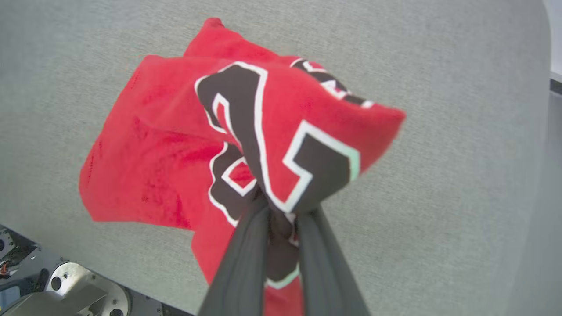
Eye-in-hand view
Prompt: Estimate how far pixel x=58, y=66 lies from pixel x=86, y=102 in the physical scene.
Options: 35 mm | 87 mm | 55 mm
Response: 55 mm

Prompt: Please tell me the depth of pixel x=509, y=193 as seen from the camera.
Options: 757 mm | 205 mm | 394 mm
Response: 205 mm

Prompt: Would you say pixel x=513, y=87 sits under 100 mm away from the camera?
Options: Yes | No
Response: No

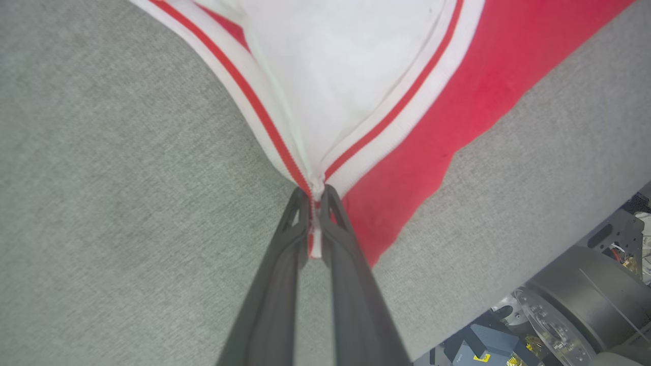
Prompt: Estimate how far pixel x=236, y=118 lies from pixel x=320, y=78 in the physical scene.
Options: 71 mm | 117 mm | 43 mm | 191 mm
Response: 43 mm

Prompt: Please tell me the depth of pixel x=338, y=109 as seen from the camera.
Options: 114 mm | 73 mm
Response: 114 mm

Prompt: Would you say pixel x=320, y=78 sits under 270 mm away from the camera?
Options: Yes | No
Response: Yes

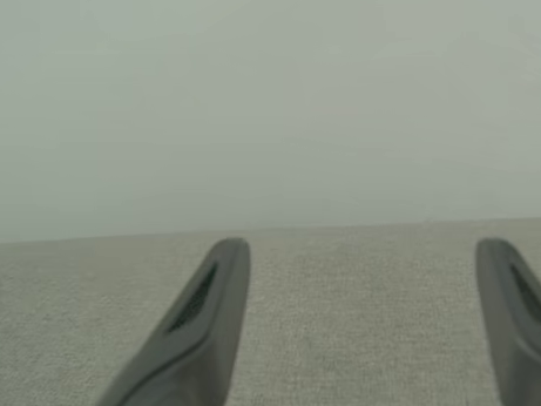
Prompt: Estimate how far pixel x=105, y=254 lies from pixel x=437, y=157 in the physical scene.
Options: 1431 mm | 730 mm | 373 mm | 190 mm
Response: 373 mm

Prompt: Please tell me the depth of pixel x=448, y=309 as seen from the camera.
Options: 346 mm | 562 mm | 131 mm | 212 mm
Response: 346 mm

Prompt: Would you say pixel x=105, y=254 sits under 1000 mm away from the camera?
Options: No | Yes
Response: Yes

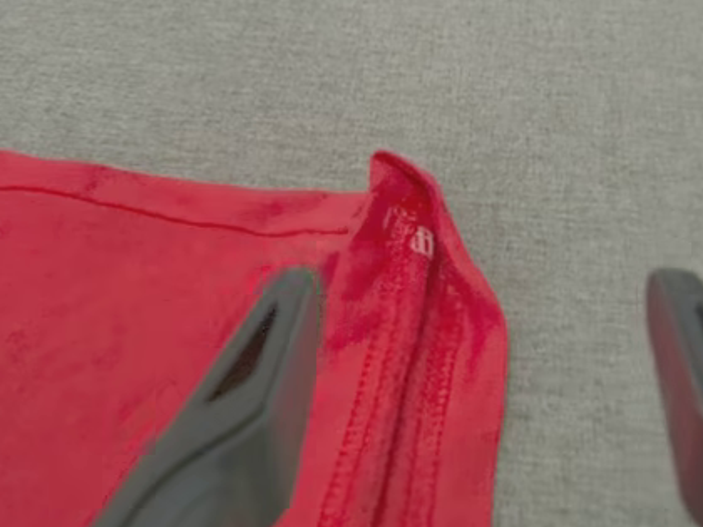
Prompt: Estimate how far pixel x=19, y=511 lies from pixel x=325, y=56 in the physical scene.
Options: 329 mm | 155 mm
Response: 155 mm

Prompt: Please tell me the depth of pixel x=119, y=209 as seen from the camera.
Options: 119 mm | 219 mm
Response: 219 mm

Prompt: Would you say pixel x=325, y=56 sits under 500 mm away from the camera?
Options: No | Yes
Response: Yes

